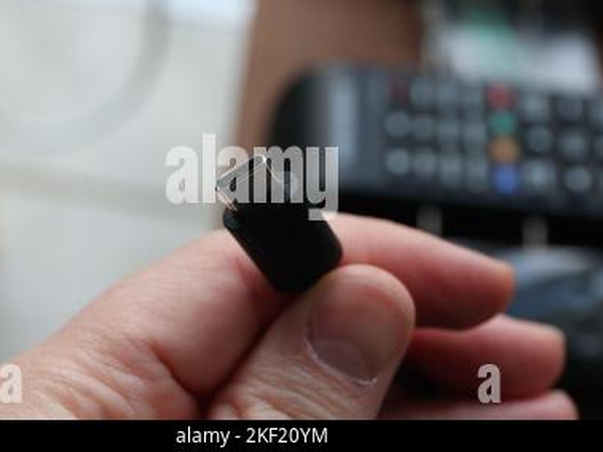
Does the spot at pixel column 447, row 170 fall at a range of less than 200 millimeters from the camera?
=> No.
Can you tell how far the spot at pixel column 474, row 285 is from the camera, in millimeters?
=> 288
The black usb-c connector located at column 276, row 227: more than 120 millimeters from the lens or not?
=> Yes.
